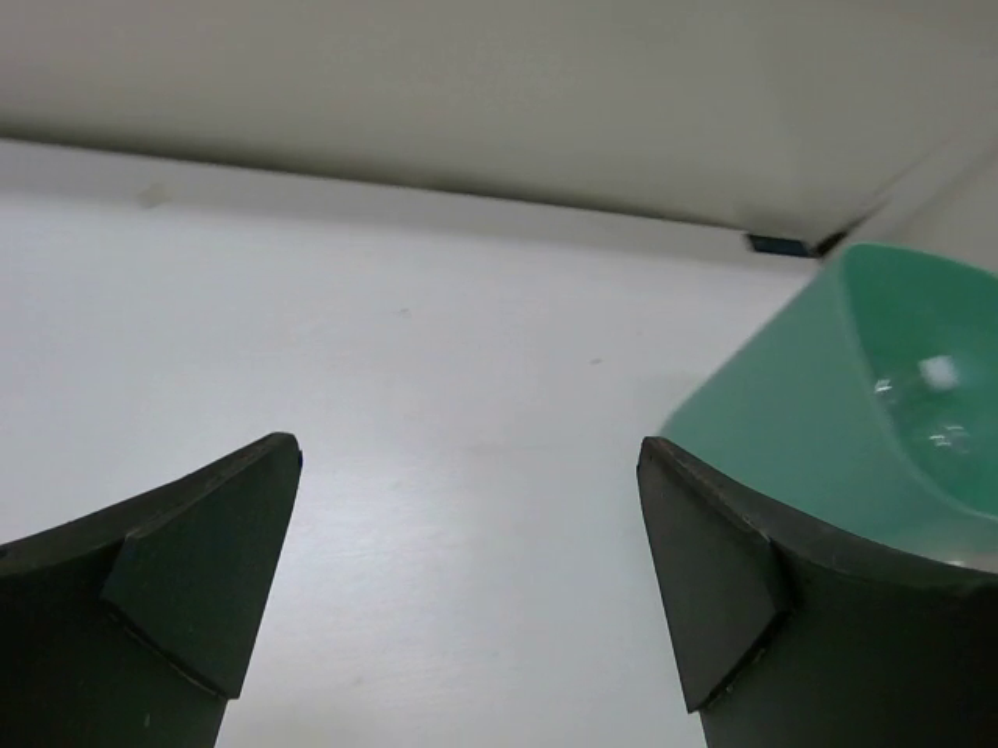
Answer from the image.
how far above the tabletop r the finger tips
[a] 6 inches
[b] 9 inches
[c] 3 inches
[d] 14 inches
d
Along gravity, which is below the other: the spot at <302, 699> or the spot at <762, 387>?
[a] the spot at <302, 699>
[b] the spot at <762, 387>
a
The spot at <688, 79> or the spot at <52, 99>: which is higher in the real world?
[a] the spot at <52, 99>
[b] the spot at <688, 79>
b
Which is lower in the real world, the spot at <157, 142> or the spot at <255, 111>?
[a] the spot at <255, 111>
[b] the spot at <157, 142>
b
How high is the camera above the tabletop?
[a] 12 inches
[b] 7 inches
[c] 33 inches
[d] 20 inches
d
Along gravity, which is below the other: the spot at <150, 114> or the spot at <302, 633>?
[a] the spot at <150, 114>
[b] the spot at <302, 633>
b
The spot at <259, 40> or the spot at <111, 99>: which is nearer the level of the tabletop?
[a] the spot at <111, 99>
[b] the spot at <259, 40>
a
